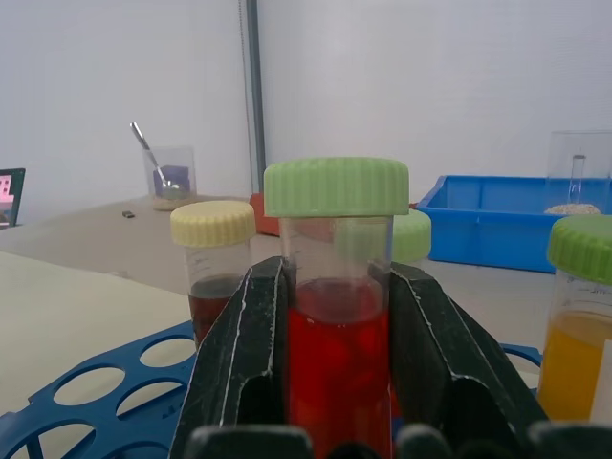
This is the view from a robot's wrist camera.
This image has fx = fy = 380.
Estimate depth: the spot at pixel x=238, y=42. 95.6 centimeters
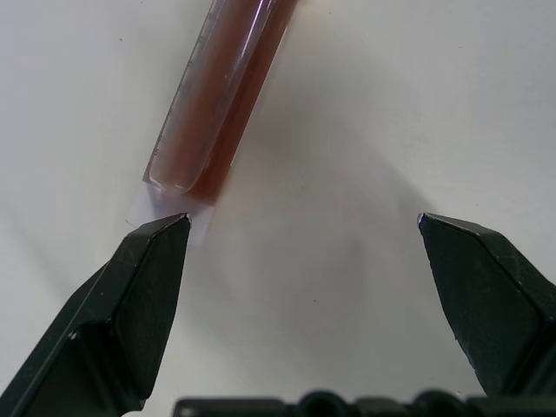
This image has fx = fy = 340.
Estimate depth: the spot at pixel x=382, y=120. 12.5 centimeters
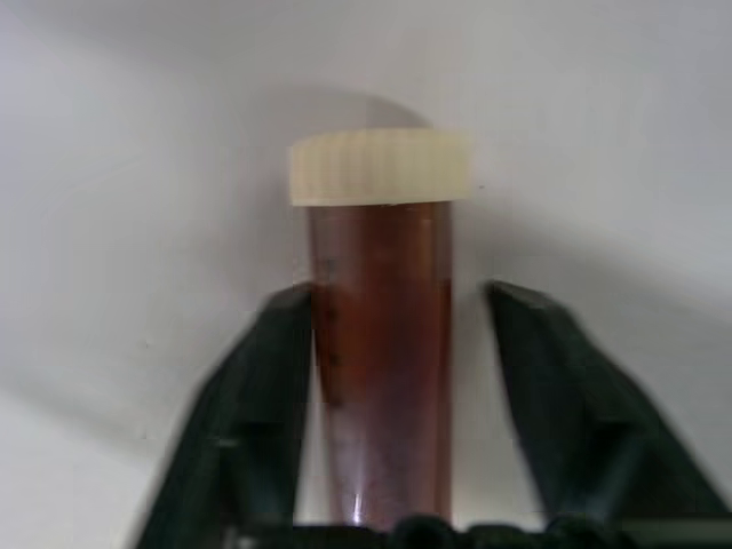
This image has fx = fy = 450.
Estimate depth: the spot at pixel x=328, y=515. 12.4 centimeters
